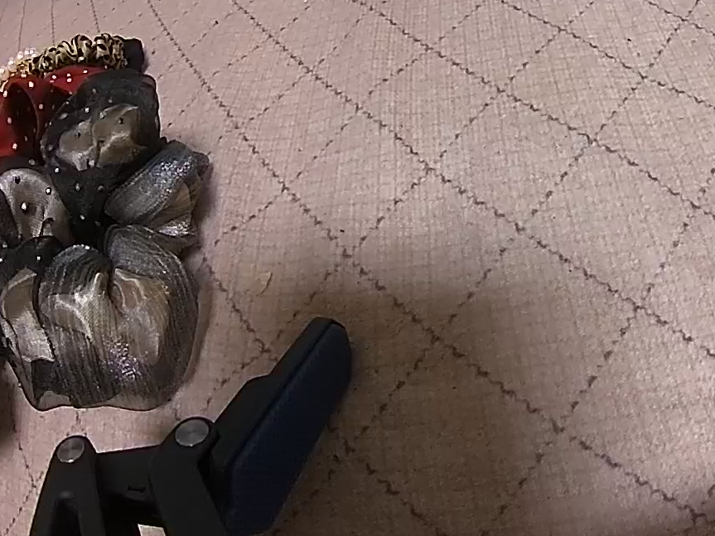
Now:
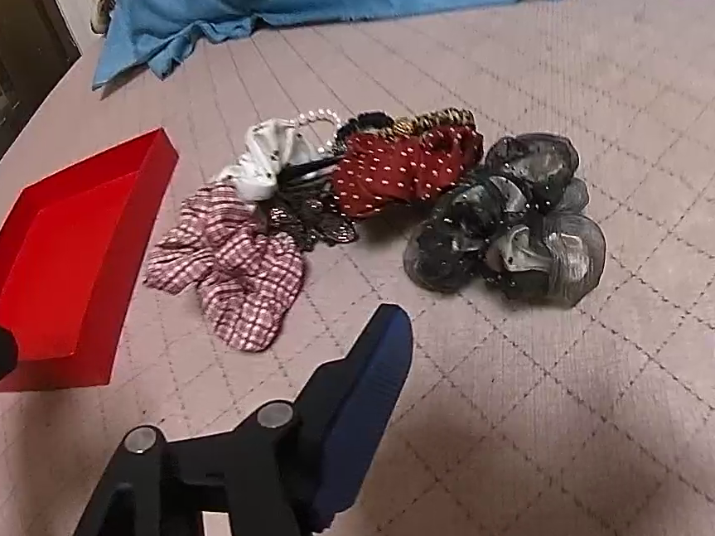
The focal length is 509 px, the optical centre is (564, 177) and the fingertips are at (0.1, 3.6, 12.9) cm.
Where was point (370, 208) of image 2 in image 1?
out of view
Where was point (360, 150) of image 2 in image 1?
out of view
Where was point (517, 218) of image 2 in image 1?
[38, 249]
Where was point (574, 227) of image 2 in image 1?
[139, 258]
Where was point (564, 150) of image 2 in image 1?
[133, 110]
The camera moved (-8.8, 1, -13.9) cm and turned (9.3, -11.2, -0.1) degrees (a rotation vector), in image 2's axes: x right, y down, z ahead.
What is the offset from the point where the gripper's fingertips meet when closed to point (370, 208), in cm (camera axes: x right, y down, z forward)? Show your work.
In image 1: out of view, so can't triangulate
Depth ≈ 22.8 cm
Right of the camera ≈ -9.1 cm
Down from the camera ≈ 1.5 cm
From the fingertips = (right, down, depth) - fingertips = (-9.1, 1.5, 22.8) - (0.1, 3.6, 12.9) = (-9.2, -2.1, 9.9) cm
Between the fingers? no
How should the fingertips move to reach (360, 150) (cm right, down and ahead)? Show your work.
In image 1: out of view, so can't triangulate
Depth ≈ 25.0 cm
Right of the camera ≈ -10.6 cm
Down from the camera ≈ -1.4 cm
From the fingertips = (right, down, depth) - fingertips = (-10.6, -1.4, 25.0) - (0.1, 3.6, 12.9) = (-10.7, -5.0, 12.1) cm
Between the fingers? no
